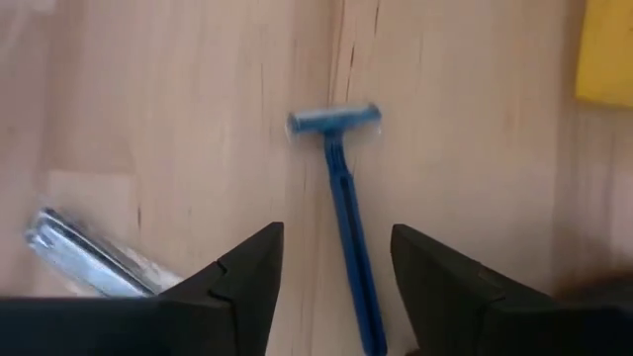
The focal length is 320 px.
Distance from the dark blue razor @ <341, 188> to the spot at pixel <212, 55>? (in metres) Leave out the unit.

0.089

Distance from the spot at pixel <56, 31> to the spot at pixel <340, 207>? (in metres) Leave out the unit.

0.163

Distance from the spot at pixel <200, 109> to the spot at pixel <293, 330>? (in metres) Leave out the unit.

0.114

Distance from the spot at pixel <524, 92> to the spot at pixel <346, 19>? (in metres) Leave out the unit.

0.093

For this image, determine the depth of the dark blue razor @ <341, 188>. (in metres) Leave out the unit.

0.148

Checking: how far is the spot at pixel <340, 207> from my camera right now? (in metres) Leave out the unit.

0.147

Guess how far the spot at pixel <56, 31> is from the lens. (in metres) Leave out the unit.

0.156

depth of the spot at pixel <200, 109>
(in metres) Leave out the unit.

0.154

